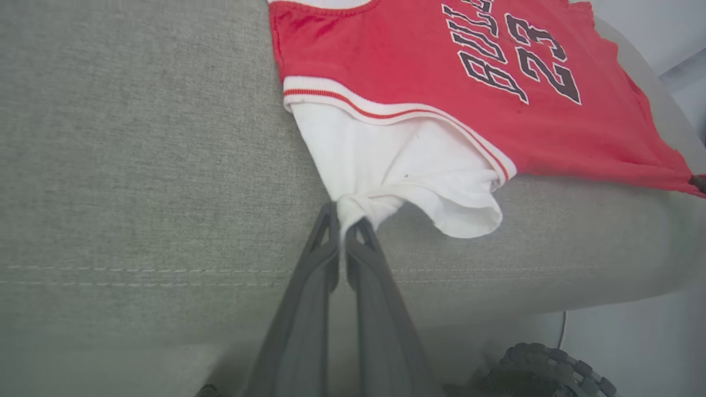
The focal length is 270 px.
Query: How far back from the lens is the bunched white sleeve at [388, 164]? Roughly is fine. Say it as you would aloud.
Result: Sixteen centimetres
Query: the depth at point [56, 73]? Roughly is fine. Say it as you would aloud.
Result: Twelve centimetres
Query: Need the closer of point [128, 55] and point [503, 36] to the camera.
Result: Point [128, 55]
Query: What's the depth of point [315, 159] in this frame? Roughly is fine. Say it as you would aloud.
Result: Fourteen centimetres
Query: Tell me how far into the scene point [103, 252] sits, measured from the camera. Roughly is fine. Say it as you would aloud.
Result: Eleven centimetres
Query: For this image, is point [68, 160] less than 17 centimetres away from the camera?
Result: Yes
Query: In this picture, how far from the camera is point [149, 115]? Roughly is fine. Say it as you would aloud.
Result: Thirteen centimetres
